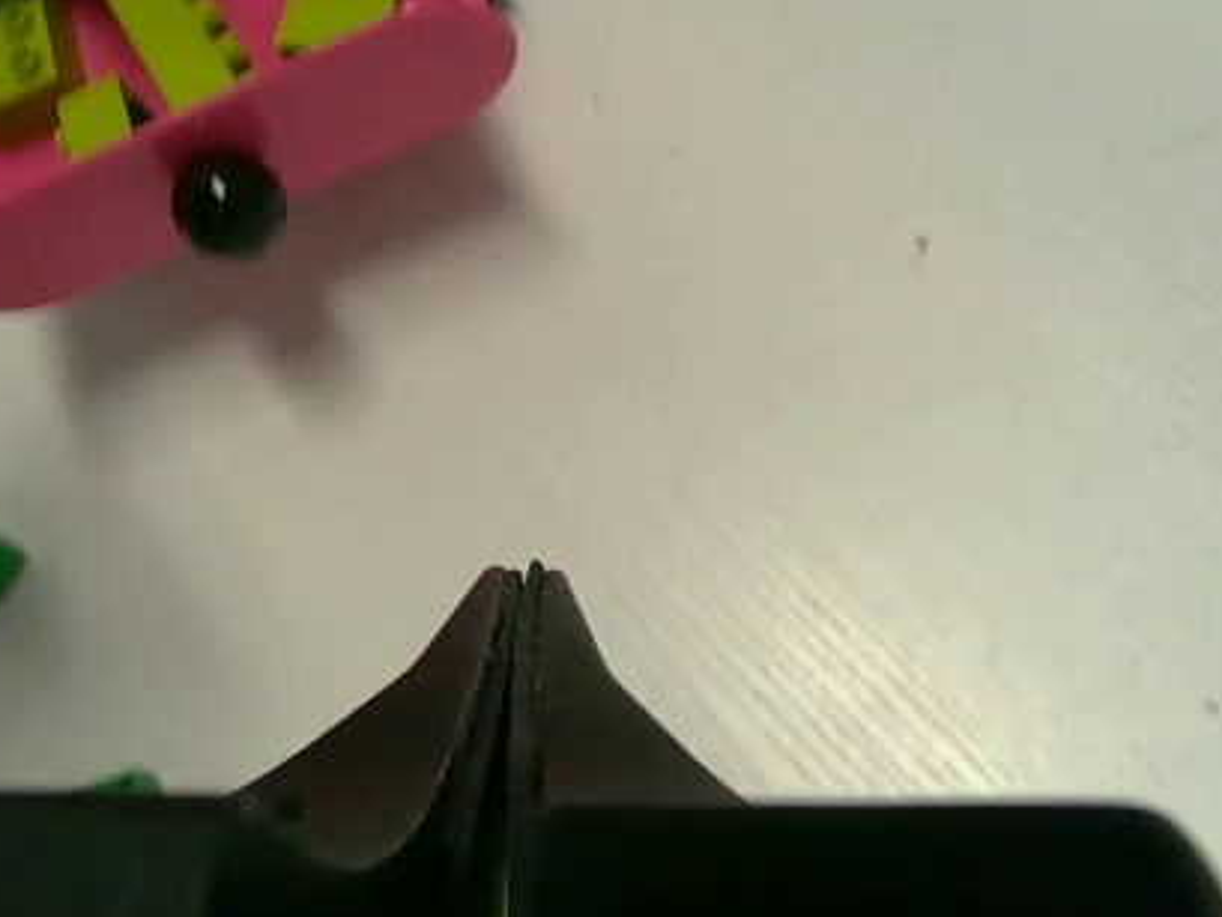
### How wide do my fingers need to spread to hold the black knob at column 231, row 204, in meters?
I'd put it at 0.029 meters.

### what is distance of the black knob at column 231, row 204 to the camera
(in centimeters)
That's 31.3 centimeters.

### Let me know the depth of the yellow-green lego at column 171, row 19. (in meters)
Estimated at 0.336 meters.

